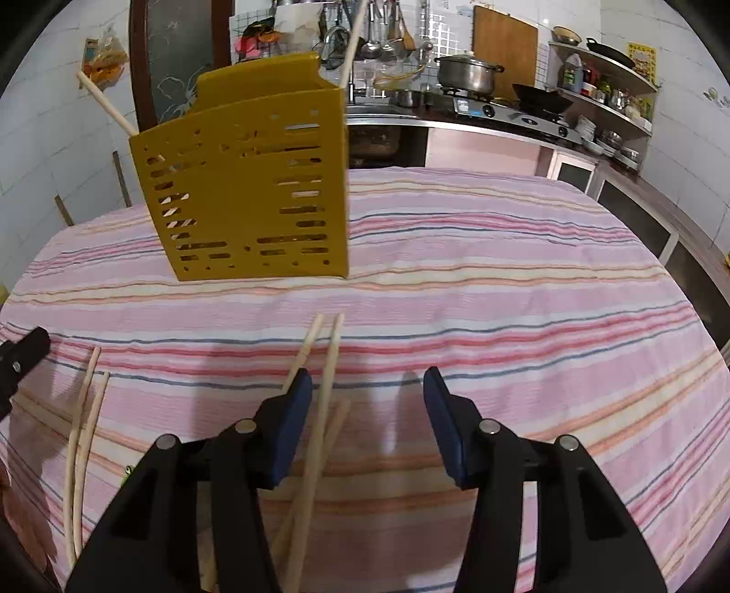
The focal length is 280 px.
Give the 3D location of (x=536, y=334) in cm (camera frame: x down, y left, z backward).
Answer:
(2.3, -11.3, -16.1)

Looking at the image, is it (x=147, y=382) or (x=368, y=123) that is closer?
(x=147, y=382)

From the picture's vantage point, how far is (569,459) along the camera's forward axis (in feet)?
0.178

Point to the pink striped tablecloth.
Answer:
(525,283)

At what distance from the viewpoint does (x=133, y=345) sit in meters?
0.151

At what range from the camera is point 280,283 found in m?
0.197

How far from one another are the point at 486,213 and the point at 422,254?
0.113 metres

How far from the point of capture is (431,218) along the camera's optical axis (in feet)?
0.846

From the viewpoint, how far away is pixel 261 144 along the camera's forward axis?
0.454 feet

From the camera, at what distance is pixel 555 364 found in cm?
14.4

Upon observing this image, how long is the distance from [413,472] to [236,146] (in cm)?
19.8

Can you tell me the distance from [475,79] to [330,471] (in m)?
1.255

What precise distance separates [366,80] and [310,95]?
132.2 cm

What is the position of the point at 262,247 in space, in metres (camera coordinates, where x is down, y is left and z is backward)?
(-0.036, 0.073, -0.187)

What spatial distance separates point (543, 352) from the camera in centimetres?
15.1

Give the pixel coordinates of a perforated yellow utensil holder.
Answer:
(256,192)

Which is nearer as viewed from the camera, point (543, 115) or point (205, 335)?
point (205, 335)

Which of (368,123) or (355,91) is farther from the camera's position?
(355,91)

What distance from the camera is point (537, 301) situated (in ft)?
0.596
